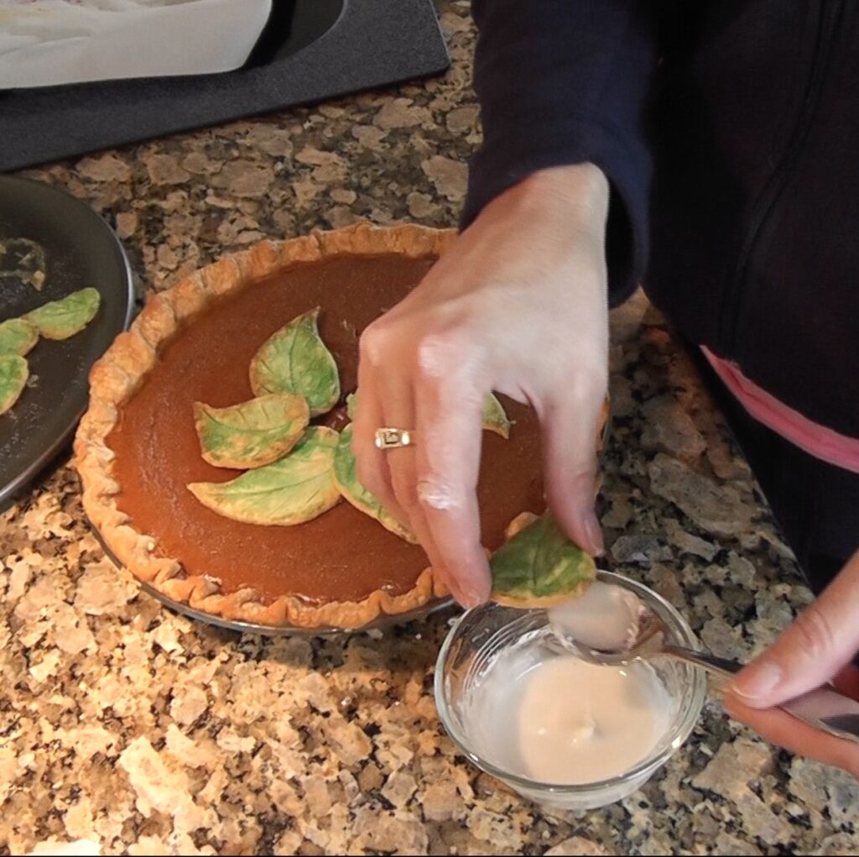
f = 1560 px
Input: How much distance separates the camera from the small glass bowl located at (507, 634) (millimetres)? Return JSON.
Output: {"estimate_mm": 628}
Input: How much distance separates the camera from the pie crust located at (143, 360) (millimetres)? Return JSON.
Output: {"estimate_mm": 759}
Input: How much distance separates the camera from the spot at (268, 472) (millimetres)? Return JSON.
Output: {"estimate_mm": 712}
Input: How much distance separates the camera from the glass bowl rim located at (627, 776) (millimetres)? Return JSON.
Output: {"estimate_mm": 563}
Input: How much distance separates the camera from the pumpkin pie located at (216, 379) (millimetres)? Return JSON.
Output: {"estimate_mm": 754}
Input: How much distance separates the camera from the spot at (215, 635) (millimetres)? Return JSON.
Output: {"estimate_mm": 678}
